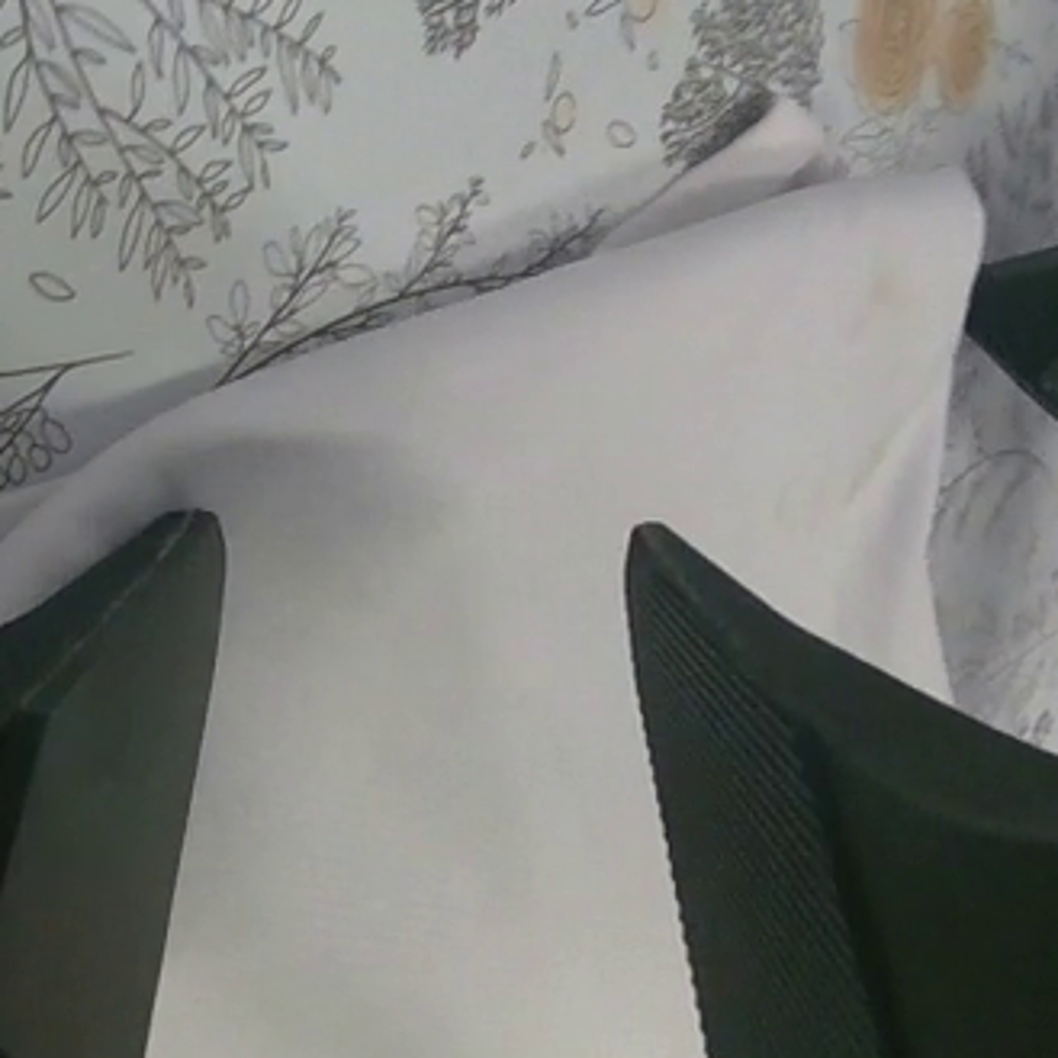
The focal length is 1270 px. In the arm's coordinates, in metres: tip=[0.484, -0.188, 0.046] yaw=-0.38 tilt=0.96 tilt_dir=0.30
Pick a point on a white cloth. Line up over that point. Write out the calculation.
White cloth: at (426, 956)
Spot straight below the gripper: (311, 502)
Offset right in the image ≈ 0.014 m
Offset up in the image ≈ -0.078 m
Image right, in the arm's axes = (cos(yaw), sin(yaw)) = (cos(-0.38), sin(-0.38)) = (0.929, -0.371)
Image up, in the arm's axes = (-sin(yaw), cos(yaw)) = (0.371, 0.929)
Move = offset right · image right + offset up · image up = 0.014 · (0.929, -0.371) + (-0.078) · (0.371, 0.929) = (-0.016, -0.078) m
Goal = tip + move = (0.484, -0.188) + (-0.016, -0.078) = (0.468, -0.266) m
Length of the move = √((-0.016)² + (-0.078)²) = 0.080 m
Lined up to begin with (within 0.02 m)? 0.080 ≥ 0.02, so no
